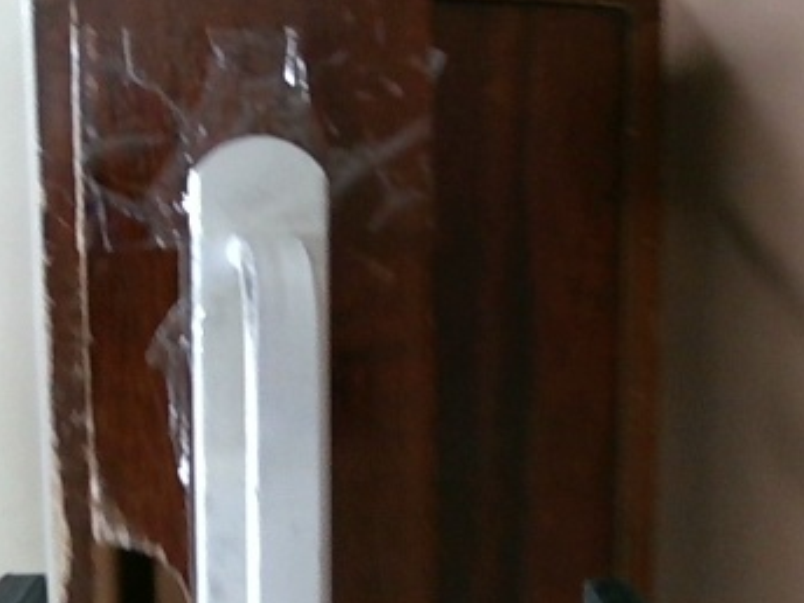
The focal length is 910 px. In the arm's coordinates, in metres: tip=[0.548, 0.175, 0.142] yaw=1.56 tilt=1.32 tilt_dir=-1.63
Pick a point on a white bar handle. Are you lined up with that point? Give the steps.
White bar handle: at (258, 477)
Going straight down, the gripper lands at: (308, 543)
Gap right in the image: about -0.001 m
Gap up in the image: about 0.012 m
Image right, in the arm's axes = (cos(yaw), sin(yaw)) = (cos(1.56), sin(1.56)) = (0.011, 1.000)
Image up, in the arm's axes = (-sin(yaw), cos(yaw)) = (-1.000, 0.011)
Move = gap right * image right + gap up * image up = -0.001 * (0.011, 1.000) + 0.012 * (-1.000, 0.011) = (-0.012, -0.001) m
Target = tip + move = (0.548, 0.175) + (-0.012, -0.001) = (0.536, 0.174) m
Distance to move = sqrt((-0.012)^2 + (-0.001)^2) = 0.012 m
Lined up (within 0.02 m)? 0.012 < 0.02, so yes
